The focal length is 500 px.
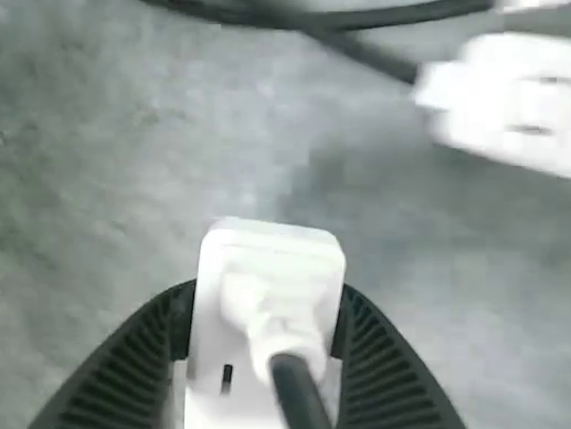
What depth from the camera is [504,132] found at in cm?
13.2

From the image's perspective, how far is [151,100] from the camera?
5.87 inches

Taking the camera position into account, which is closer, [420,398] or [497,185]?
[420,398]

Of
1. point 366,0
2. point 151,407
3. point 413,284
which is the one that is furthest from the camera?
point 413,284

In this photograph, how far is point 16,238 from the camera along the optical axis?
0.16 m

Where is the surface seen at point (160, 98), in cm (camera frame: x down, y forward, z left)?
(-3.5, 14.9, 3.7)

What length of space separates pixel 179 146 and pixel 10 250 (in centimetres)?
6.7

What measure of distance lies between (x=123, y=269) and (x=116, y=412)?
0.08m

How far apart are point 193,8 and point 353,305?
0.09m

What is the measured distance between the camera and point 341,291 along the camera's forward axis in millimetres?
123

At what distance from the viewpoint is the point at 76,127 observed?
15.2cm

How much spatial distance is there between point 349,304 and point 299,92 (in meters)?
0.06

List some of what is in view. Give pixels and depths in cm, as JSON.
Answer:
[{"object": "white outlet socket", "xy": [243, 409], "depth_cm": 11.6}]

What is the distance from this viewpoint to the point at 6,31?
146 mm

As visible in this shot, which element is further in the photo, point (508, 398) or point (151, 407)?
point (508, 398)

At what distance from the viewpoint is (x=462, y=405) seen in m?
0.17

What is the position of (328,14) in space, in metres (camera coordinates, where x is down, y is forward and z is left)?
(-0.056, 0.141, -0.012)

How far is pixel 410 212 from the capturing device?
0.15m
